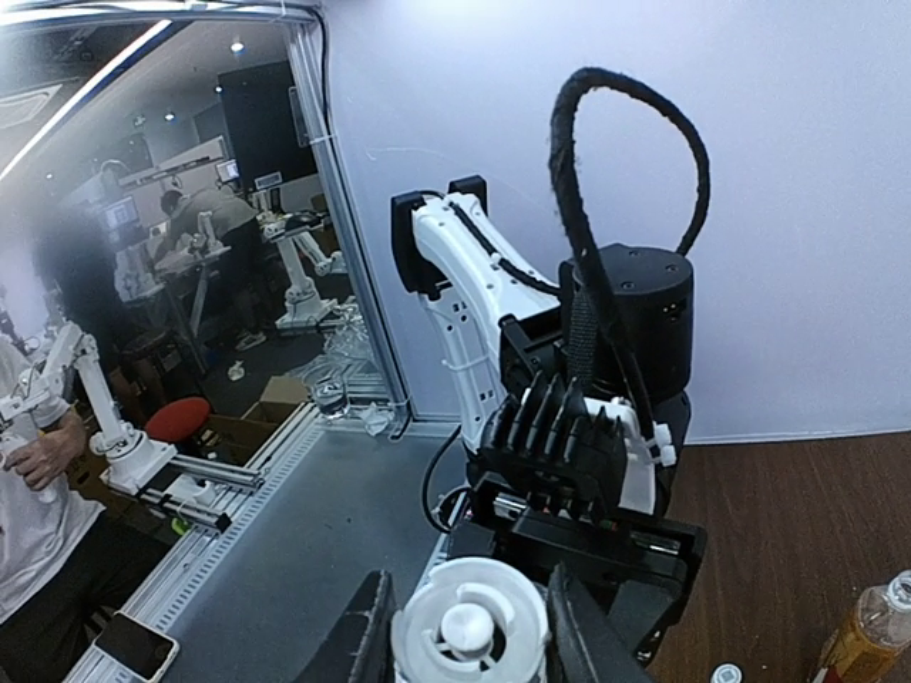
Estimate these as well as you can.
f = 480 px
What about the small cap at 466,626, within 3cm of the jaw tips?
yep
